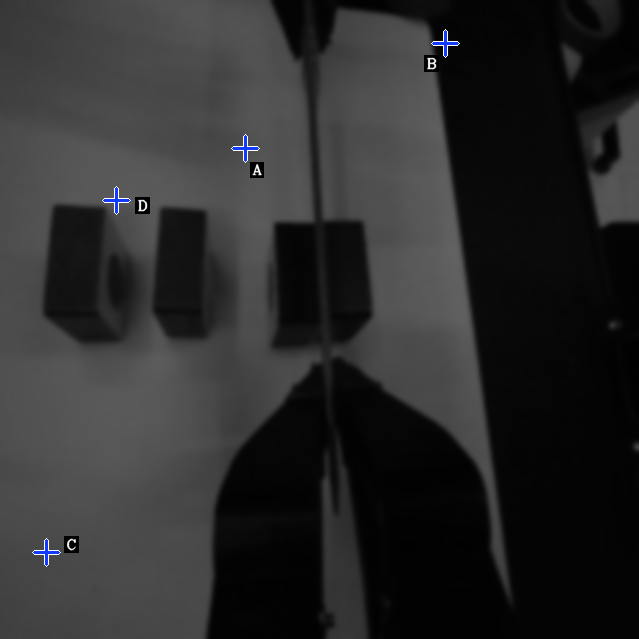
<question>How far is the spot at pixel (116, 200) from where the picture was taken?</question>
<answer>From where the picture was taken, the spot at pixel (116, 200) is about 19.9 cm away.</answer>
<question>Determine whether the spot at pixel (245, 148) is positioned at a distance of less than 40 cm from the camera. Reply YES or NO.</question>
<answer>YES.</answer>
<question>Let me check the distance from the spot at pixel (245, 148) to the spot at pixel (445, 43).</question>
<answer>Measured point to point, the spot at pixel (245, 148) and the spot at pixel (445, 43) are 14.9 cm apart.</answer>
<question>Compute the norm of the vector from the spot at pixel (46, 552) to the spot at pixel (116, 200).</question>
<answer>The distance from the spot at pixel (46, 552) to the spot at pixel (116, 200) is 12.6 cm.</answer>
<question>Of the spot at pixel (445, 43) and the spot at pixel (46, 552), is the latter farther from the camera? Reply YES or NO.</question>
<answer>NO.</answer>
